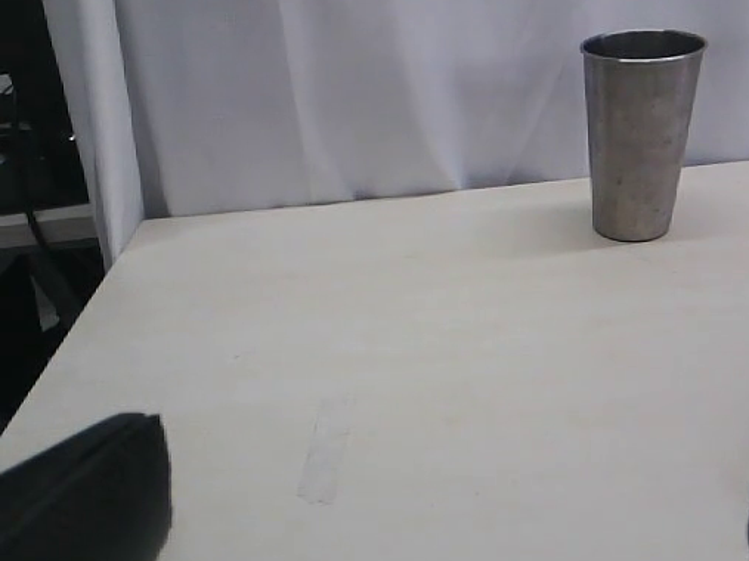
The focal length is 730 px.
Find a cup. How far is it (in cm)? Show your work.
Location: (644, 130)
Edges: (643, 30), (643, 241)
Size in pixels = 241 − 30 = 211 px
Physical size ≈ 15.9 cm
Distance = focal length × physical size / size in pixels = 730 × 15.9 / 211 = 55.0 cm
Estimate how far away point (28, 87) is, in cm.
70.4
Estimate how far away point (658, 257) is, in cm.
54.0
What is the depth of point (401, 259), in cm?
56.8
